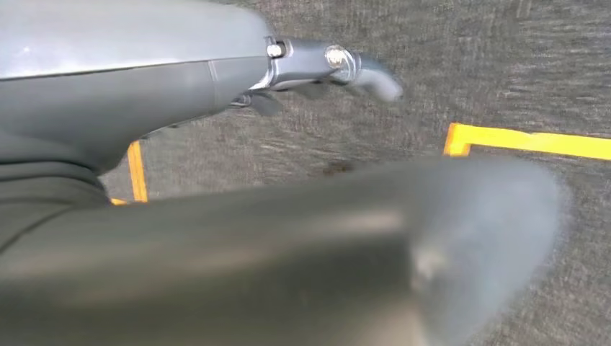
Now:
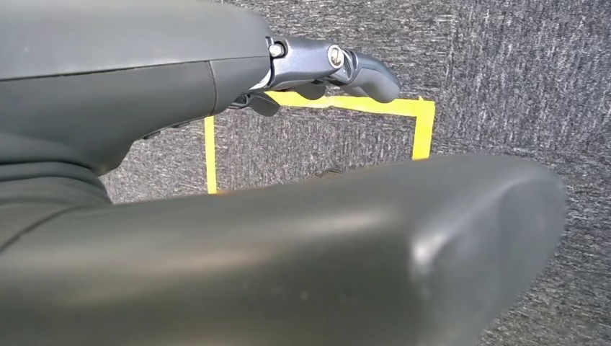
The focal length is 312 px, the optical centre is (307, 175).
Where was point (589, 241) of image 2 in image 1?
out of view
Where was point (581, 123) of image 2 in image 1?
out of view
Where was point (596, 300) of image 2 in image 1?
out of view
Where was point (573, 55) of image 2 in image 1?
out of view
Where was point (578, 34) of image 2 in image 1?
out of view
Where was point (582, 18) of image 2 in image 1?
out of view
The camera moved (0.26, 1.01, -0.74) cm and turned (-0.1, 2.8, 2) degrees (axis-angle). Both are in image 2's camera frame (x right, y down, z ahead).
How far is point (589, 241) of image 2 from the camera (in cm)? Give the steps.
In image 1: out of view, so can't triangulate
Depth by eye ≈ 55.8 cm
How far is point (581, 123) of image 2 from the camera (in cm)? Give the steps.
In image 1: out of view, so can't triangulate
Depth by eye ≈ 51.6 cm
